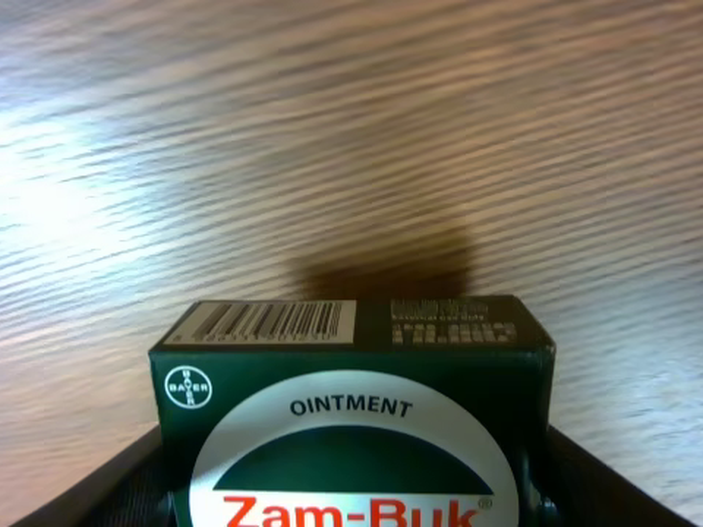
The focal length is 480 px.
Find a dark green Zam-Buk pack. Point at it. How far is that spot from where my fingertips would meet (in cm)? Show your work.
Where the fingertips would meet: at (366, 436), depth ≈ 9.5 cm
Dark green Zam-Buk pack: at (353, 410), depth ≈ 7.4 cm
Forward = object depth − fingertip depth = 7.4 − 9.5 = -2.1 cm
Right of the fingertips ≈ -0.2 cm
Down from the fingertips ≈ -1.2 cm
Distance = √(forward² + right² + down²) = √((-2.1)² + (-0.2)² + (-1.2)²) = 2.4 cm
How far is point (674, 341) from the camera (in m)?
0.11
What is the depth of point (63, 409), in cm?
13.3
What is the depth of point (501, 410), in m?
0.07
